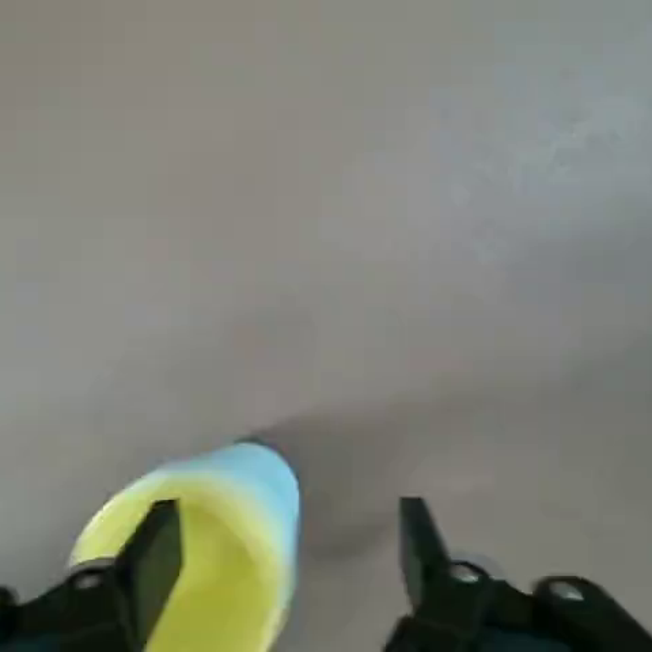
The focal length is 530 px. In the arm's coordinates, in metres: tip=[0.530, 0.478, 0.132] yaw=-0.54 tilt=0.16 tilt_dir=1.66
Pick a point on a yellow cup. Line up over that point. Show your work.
Yellow cup: pixel (196, 569)
Going straight down, the gripper lands at: (329, 434)
Error right in the image: about -0.035 m
Error up in the image: about -0.023 m
Image right, in the arm's axes = (cos(yaw), sin(yaw)) = (cos(-0.54), sin(-0.54)) = (0.858, -0.514)
Image up, in the arm's axes = (-sin(yaw), cos(yaw)) = (0.514, 0.858)
Move = error right * image right + error up * image up = -0.035 * (0.858, -0.514) + (-0.023) * (0.514, 0.858) = (-0.042, -0.002) m
New position = tip + move = (0.530, 0.478) + (-0.042, -0.002) = (0.488, 0.476) m
Length of the move = sqrt((-0.042)^2 + (-0.002)^2) = 0.042 m
Lined up already (within 0.02 m)? 0.042 >= 0.02, so no
